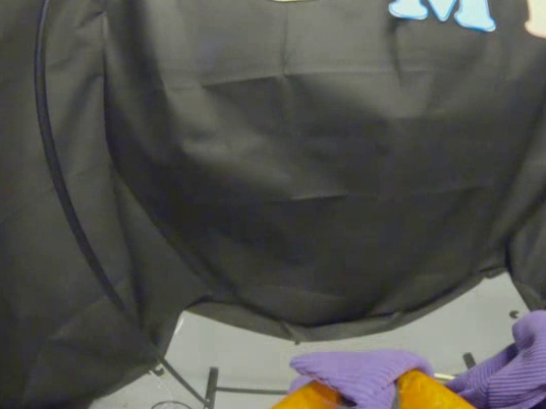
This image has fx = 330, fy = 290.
**Question:** What distance is the spot at [411, 11] from the camera at, in meters? Just the number.
**Answer:** 0.608

**Question:** Distance from the spot at [411, 11] to the spot at [205, 109], in meters? Just the number.
**Answer:** 0.580

**Question:** What distance separates the spot at [131, 96] from the camera, in meters? Just the number.
**Answer:** 0.801

**Question:** From this vantage point, how far off is the spot at [308, 181], in meters? Just the number.
**Answer:** 0.841

**Question:** What is the distance between the camera and the spot at [275, 60], in meters? Just the number.
**Answer:** 0.710

